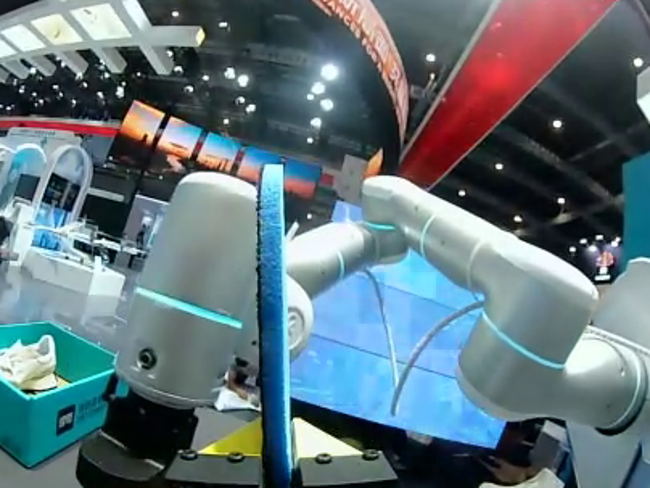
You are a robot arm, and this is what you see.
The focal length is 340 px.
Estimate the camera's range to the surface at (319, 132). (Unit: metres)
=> Roughly 6.825 metres.
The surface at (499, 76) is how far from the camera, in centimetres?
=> Roughly 343.4 centimetres.
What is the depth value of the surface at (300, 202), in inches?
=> The depth is 274.4 inches.
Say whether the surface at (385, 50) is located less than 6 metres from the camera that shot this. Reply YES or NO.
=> YES
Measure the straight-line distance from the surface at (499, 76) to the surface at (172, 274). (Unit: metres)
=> The distance is about 4.471 metres.
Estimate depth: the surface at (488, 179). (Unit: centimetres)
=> Approximately 626.8 centimetres.
